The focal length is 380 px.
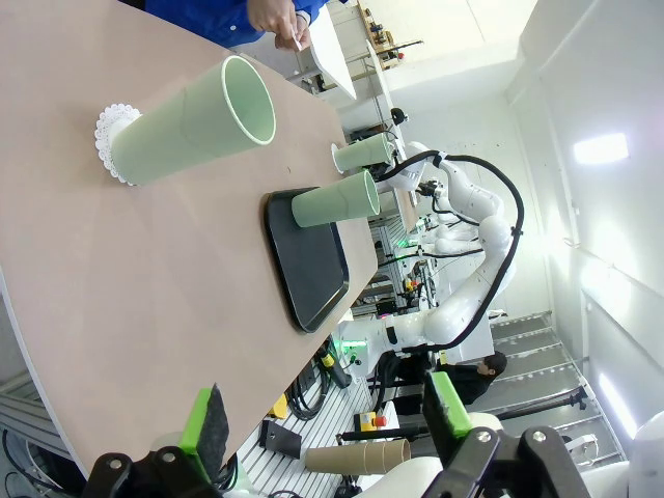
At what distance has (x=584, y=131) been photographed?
2905mm

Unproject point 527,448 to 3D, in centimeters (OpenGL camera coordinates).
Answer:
(4.9, -4.9, -7.6)

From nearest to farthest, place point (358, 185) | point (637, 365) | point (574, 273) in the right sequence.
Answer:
point (358, 185)
point (637, 365)
point (574, 273)

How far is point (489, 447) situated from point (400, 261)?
2.73 meters

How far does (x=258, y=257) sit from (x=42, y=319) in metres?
0.37

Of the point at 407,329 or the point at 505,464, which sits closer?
the point at 505,464

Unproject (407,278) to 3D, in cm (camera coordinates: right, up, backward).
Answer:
(58.2, -19.1, -281.5)

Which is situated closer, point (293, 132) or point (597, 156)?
point (293, 132)

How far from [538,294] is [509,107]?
2.70 m

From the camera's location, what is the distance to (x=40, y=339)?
229 millimetres

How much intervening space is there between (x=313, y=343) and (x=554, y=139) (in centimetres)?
409.5

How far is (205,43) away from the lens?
53.8 centimetres

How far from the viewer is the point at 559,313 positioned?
14.569 feet

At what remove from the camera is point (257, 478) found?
2.117ft

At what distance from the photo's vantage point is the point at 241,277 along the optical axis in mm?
523

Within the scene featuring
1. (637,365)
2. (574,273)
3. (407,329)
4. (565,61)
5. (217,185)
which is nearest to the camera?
(217,185)

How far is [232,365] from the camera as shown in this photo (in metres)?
0.46

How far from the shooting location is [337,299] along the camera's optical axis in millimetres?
834

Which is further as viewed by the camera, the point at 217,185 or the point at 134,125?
the point at 217,185

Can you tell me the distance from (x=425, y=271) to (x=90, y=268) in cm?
300.2

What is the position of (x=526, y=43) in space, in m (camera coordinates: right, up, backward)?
(2.355, 2.527, -3.594)

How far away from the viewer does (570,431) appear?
2848 mm

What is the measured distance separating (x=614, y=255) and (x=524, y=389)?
2.01m
